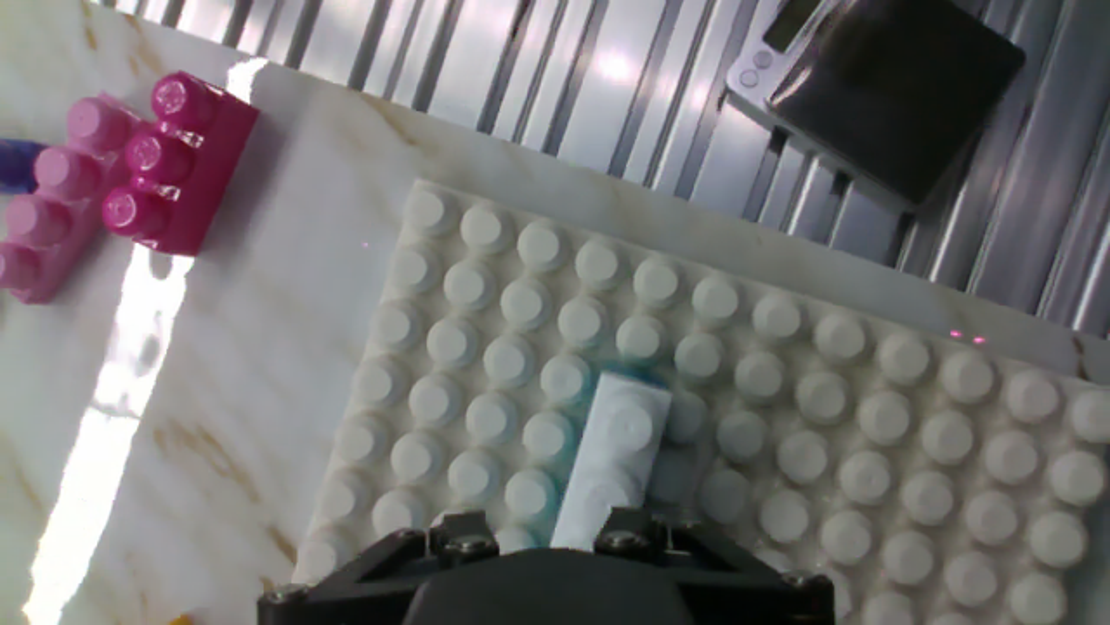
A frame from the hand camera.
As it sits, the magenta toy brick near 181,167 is 0.058 m tall.
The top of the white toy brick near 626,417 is 0.140 m above the tabletop.
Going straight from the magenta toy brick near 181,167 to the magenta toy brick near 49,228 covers 0.089 m.
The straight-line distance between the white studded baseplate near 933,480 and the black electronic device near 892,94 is 0.202 m.
